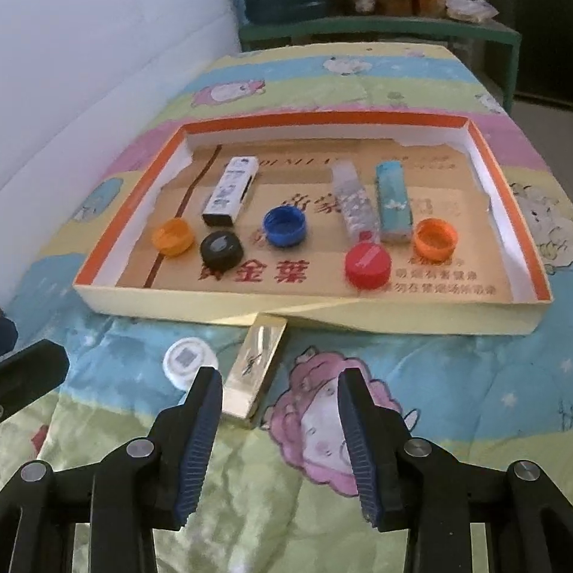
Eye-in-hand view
| object width the flat gold rectangular box | 2.0 cm |
| point-to-point distance the red cap @ <368, 266>–the flat gold rectangular box @ <258, 368> | 9.2 cm |
| line length the QR code @ <187, 359> to the cartoon-printed quilt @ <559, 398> | 21.3 cm |
